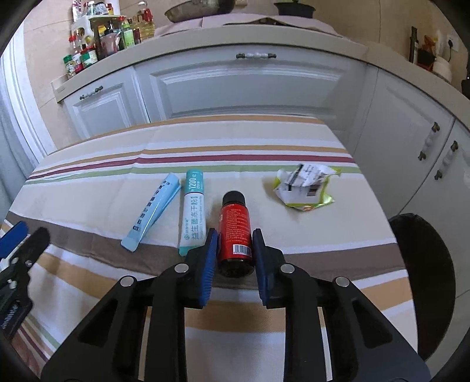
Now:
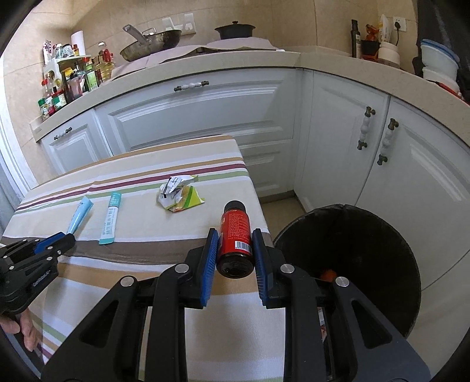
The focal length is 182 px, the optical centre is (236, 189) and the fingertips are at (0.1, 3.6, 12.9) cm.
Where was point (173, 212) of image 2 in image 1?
[301, 211]
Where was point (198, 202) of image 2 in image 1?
[327, 200]
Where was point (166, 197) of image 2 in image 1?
[291, 190]
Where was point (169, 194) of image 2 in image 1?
[301, 187]
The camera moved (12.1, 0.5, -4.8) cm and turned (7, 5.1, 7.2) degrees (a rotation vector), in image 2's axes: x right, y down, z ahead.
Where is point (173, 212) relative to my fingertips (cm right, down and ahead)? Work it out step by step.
In image 1: (301, 211)
Lens distortion: small
With the camera's turn undone = (301, 211) rotated by (-7, -5.1, -7.2) degrees = (288, 226)
Shift in x = 288 - 173 = 115 px
Pixels from centre = 288 - 236 = 52 px
Depth = (focal length * move right - pixels from centre * move ahead) / shift = (182 * 12.1 - 52 * (-4.8)) / 115 = (2202.2 - (-249.6)) / 115 = 2451.8 / 115 = 21.3 cm
Right of the camera ≈ -7.7 cm
Down from the camera ≈ 2.8 cm
From the fingertips = (right, down, depth) - fingertips = (-7.7, 2.8, 21.3) - (0.1, 3.6, 12.9) = (-7.8, -0.8, 8.4) cm
Between the fingers? no
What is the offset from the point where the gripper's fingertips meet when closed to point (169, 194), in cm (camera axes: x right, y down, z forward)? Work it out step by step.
In image 1: (301, 187)
Lens distortion: small
With the camera's turn undone = (301, 187) rotated by (-7, -5.1, -7.2) degrees = (284, 202)
Shift in x = 284 - 169 = 115 px
Pixels from centre = 284 - 236 = 48 px
Depth = (focal length * move right - pixels from centre * move ahead) / shift = (182 * 12.1 - 48 * (-4.8)) / 115 = (2202.2 - (-230.4)) / 115 = 2432.6 / 115 = 21.2 cm
Right of the camera ≈ -8.1 cm
Down from the camera ≈ 0.6 cm
From the fingertips = (right, down, depth) - fingertips = (-8.1, 0.6, 21.2) - (0.1, 3.6, 12.9) = (-8.2, -3.0, 8.3) cm
Between the fingers? no
